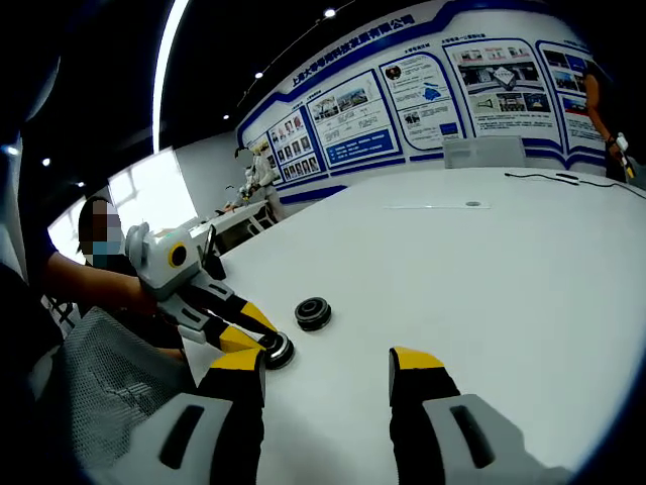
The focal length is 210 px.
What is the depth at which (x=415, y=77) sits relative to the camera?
144.5 cm

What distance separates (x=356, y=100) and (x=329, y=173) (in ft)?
3.777

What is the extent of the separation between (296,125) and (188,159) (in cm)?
235.1

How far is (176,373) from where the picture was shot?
0.647 ft

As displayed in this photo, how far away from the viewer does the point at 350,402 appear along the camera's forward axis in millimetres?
140

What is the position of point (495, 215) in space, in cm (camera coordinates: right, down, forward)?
(33.9, -7.1, 33.0)

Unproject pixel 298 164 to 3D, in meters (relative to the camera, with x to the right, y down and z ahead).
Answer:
(-0.471, -1.396, 3.237)

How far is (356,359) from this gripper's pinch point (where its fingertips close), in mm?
72

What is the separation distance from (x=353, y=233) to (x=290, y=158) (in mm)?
3254

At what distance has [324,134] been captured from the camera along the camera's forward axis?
260.0cm

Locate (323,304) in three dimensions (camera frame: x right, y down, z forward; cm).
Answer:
(-0.5, 6.3, 24.5)

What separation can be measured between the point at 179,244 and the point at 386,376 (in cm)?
23.6

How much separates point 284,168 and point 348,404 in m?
3.797

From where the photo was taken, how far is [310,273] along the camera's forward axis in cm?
37.1

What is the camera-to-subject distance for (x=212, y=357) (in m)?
0.231

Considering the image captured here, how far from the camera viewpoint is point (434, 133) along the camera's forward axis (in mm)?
1701

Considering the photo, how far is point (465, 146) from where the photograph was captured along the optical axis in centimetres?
78.1

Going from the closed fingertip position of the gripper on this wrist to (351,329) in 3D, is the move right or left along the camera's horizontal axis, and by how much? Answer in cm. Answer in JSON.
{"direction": "right", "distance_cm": 2.2}

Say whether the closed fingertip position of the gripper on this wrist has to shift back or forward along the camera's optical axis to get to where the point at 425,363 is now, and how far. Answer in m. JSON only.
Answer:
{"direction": "back", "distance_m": 0.047}

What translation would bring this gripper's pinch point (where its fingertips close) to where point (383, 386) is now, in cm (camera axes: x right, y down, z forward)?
(4.1, 4.9, 2.0)

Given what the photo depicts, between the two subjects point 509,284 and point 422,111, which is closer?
point 509,284

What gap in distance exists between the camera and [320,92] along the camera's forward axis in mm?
2229

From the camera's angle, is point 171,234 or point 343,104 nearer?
point 171,234

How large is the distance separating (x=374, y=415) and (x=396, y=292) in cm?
15.4

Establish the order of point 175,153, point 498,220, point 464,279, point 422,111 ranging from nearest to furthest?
point 464,279, point 498,220, point 422,111, point 175,153

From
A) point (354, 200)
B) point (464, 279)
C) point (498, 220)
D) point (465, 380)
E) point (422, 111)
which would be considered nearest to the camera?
point (465, 380)

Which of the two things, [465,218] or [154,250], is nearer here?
[154,250]
